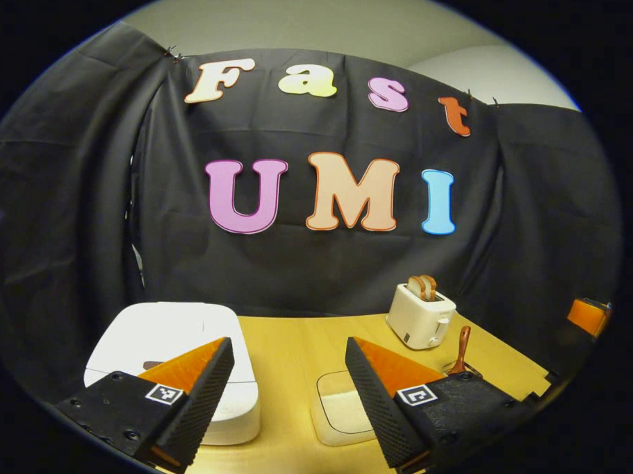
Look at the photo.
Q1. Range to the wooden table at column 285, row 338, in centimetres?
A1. 53.7 centimetres.

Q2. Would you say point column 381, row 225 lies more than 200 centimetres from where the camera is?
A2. nope

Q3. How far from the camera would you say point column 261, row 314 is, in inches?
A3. Its depth is about 29.3 inches.

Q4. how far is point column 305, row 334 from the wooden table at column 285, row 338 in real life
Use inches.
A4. They're about 2.3 inches apart.

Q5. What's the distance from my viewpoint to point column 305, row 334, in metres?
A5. I'd estimate 0.564 metres.

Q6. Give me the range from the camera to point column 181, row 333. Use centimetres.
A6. That's 30.6 centimetres.

